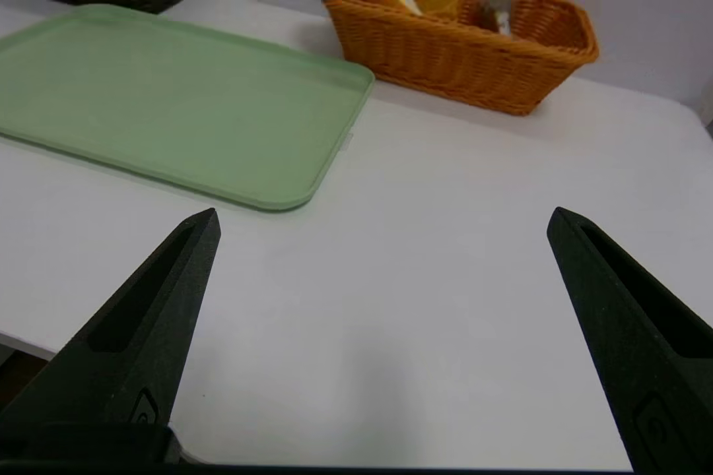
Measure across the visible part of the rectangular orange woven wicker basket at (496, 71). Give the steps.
Physical size ≈ 26.0 cm
Opposite edges: (345, 57), (597, 57)
Size in the image = 597 - 345 = 252 px
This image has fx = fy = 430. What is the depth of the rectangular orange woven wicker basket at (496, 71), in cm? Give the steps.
Distance = focal length × physical size / size in the image = 430 × 26.0 / 252 = 44.4 cm
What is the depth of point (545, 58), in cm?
40.9
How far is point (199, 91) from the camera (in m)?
0.435
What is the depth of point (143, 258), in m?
0.284
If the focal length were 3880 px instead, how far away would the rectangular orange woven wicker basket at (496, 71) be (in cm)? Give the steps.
Distance = focal length × physical size / size in the image = 3880 × 26.0 / 252 = 400.3 cm
